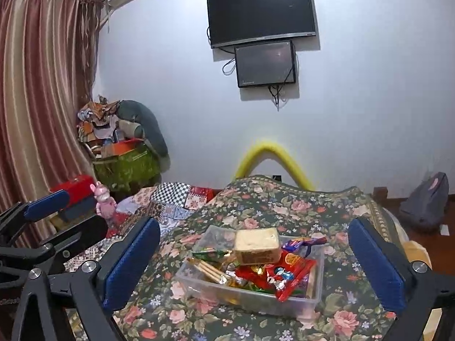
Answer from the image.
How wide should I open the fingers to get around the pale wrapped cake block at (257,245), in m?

0.080 meters

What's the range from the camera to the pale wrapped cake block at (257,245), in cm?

35.4 centimeters

